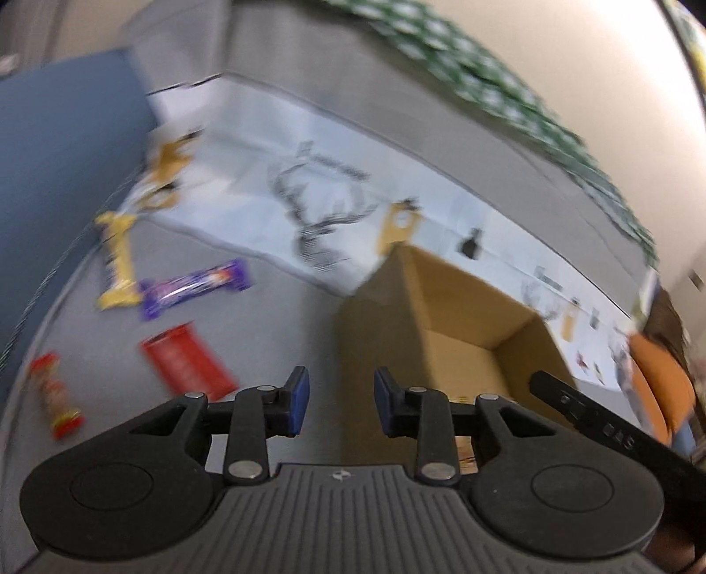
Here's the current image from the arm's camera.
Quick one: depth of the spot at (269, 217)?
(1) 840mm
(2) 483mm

(2)

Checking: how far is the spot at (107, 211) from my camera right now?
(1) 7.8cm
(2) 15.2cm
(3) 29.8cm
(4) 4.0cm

(3)

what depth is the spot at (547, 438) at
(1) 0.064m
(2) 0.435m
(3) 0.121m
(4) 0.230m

(1)

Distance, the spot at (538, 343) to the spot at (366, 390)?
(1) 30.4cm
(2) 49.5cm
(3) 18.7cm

(1)

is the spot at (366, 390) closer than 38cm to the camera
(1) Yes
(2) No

(1)

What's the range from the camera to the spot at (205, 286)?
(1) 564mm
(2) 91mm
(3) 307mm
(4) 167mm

(3)

